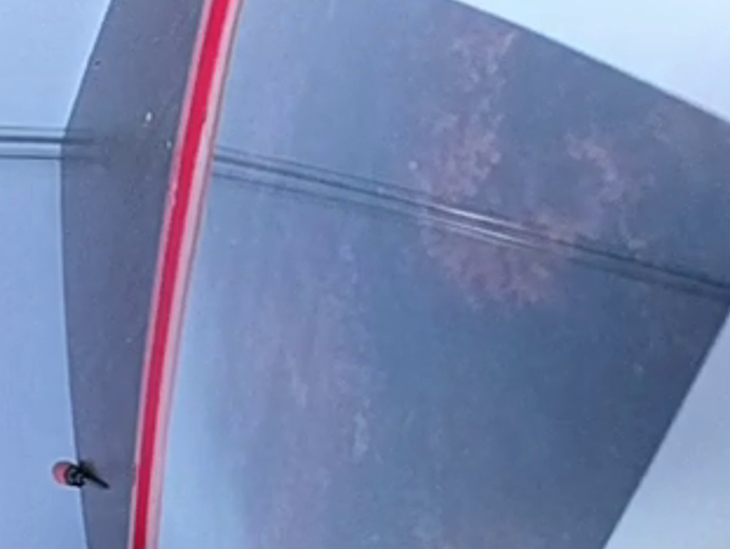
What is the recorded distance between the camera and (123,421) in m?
0.513

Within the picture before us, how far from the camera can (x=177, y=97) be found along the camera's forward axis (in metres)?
0.410

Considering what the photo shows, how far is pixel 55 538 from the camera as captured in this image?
70.6 cm

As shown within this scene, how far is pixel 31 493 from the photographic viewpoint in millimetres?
713

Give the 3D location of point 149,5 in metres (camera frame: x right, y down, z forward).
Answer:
(-0.140, -0.175, 0.487)

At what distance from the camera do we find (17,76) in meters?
0.731

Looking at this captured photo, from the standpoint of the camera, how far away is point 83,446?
68.1cm

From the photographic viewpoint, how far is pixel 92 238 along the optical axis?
62.4 centimetres

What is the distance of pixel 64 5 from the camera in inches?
25.44

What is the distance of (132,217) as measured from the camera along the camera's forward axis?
0.492m
